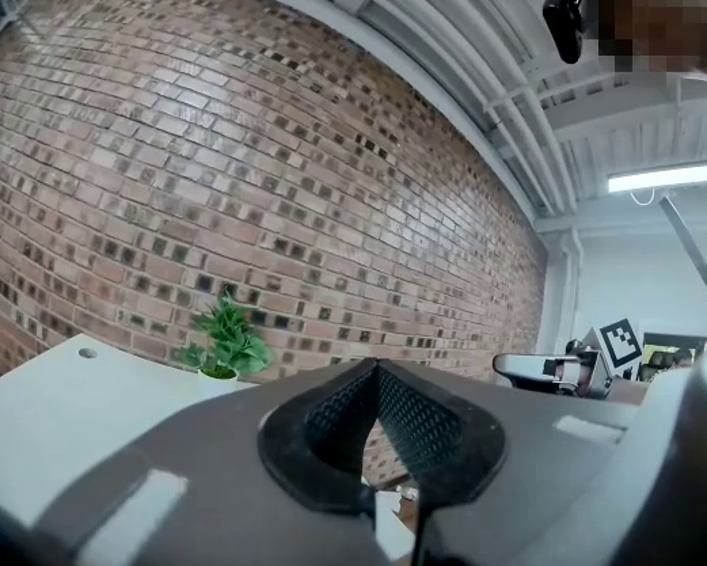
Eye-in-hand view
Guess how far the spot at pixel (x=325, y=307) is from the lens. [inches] Its depth is about 29 in.
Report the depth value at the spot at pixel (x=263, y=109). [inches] It's roughly 22 in from the lens.
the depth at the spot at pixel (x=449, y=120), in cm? Around 102 cm.
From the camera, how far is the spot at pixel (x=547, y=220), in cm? It's 175 cm away.
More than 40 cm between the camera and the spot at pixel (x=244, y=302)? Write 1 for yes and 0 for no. 1
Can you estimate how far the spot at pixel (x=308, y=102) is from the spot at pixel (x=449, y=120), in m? Straight line: 0.98 m.
